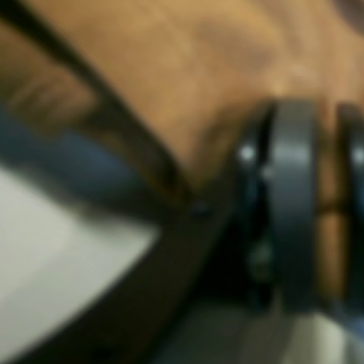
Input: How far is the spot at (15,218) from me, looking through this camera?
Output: Estimated at 0.129 m.
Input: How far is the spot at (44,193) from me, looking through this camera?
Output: Estimated at 0.128 m.
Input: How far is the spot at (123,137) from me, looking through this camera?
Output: Estimated at 0.120 m.
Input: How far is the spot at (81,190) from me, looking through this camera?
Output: Estimated at 0.126 m.
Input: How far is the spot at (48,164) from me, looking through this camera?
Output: Estimated at 0.126 m.
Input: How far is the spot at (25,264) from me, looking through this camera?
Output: Estimated at 0.128 m.
